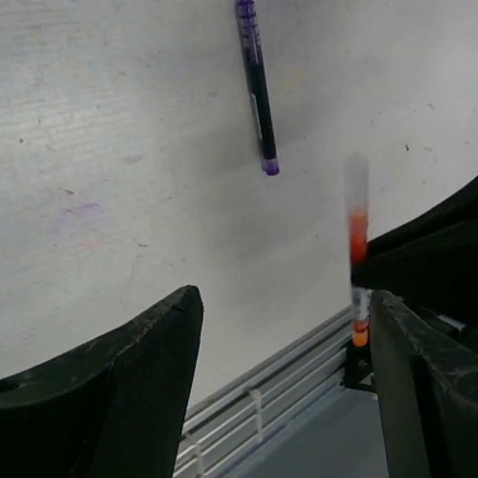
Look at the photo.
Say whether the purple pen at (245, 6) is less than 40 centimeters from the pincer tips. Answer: Yes.
